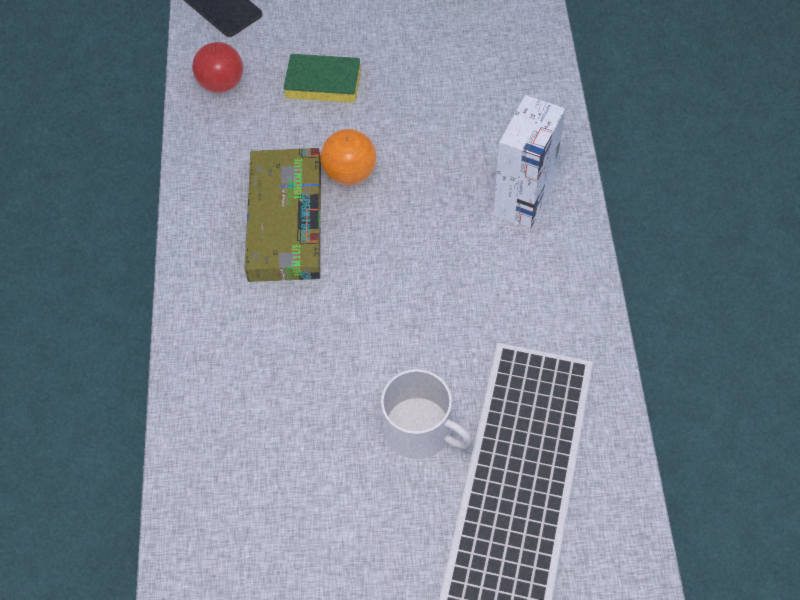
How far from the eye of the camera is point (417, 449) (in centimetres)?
137.3

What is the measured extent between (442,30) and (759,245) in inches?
43.49

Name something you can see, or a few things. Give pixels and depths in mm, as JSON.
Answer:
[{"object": "box", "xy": [283, 215], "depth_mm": 1559}, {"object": "mug", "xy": [419, 411], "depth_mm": 1430}]

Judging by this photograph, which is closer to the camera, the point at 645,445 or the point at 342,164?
the point at 645,445

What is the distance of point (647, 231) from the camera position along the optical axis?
254.7cm

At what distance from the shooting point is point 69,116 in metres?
2.77

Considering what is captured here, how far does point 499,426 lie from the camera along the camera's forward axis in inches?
55.33

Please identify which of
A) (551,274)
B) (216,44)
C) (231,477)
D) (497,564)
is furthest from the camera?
(216,44)

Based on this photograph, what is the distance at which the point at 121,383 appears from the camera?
7.812 ft

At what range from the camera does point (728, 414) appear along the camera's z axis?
230.6 centimetres

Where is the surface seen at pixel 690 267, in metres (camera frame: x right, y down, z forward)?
(0.663, -0.074, 2.494)

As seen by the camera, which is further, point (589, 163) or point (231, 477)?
point (589, 163)

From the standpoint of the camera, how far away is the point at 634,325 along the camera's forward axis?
2421 millimetres

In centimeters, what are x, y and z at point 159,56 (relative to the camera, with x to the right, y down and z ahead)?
(-63.1, -63.9, 287.0)

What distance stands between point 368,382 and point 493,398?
6.62 inches

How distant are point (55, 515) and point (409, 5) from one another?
1.25m

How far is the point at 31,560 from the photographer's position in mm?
2184

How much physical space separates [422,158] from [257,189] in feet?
0.83
